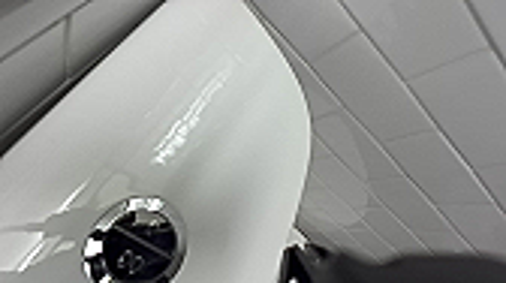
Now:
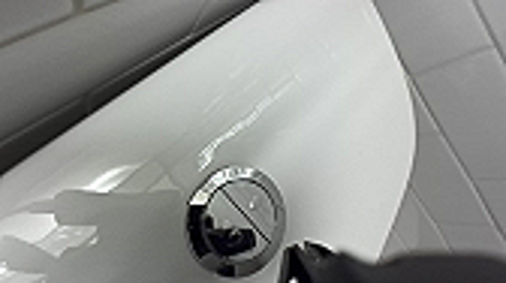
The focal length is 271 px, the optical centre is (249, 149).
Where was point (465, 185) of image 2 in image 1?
[375, 147]
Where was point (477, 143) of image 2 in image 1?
[373, 111]
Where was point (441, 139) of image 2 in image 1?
[346, 113]
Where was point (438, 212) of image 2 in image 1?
[362, 173]
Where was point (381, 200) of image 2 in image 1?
[285, 186]
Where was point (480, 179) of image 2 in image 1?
[384, 140]
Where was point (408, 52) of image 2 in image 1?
[300, 43]
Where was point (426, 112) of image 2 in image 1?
[329, 92]
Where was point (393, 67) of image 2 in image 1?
[282, 64]
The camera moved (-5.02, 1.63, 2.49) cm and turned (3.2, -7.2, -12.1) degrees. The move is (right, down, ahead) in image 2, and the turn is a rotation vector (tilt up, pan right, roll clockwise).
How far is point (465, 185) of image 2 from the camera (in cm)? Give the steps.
Same point in image 1: (375, 147)
Lens distortion: small
Corrected for the turn = (375, 147) rotated by (-3.2, 7.2, 12.1) degrees = (415, 195)
Shift in x = 415 - 465 = -50 px
Pixels from centre = 415 - 249 = 166 px
Depth = (focal length · move right - pixels from centre · move ahead) / shift = (271 · (-5.02) - 166 · 2.49) / (-50) = (-1360.42 - 413.34) / (-50) = -1773.76 / (-50) = 35.5 cm
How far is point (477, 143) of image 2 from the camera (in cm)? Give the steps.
Same point in image 1: (373, 111)
Lens distortion: small
Corrected for the turn = (373, 111) rotated by (-3.2, 7.2, 12.1) degrees = (420, 156)
Shift in x = 420 - 477 = -57 px
Pixels from centre = 420 - 249 = 171 px
Depth = (focal length · move right - pixels from centre · move ahead) / shift = (271 · (-5.02) - 171 · 2.49) / (-57) = (-1360.42 - 425.79) / (-57) = -1786.21 / (-57) = 31.3 cm
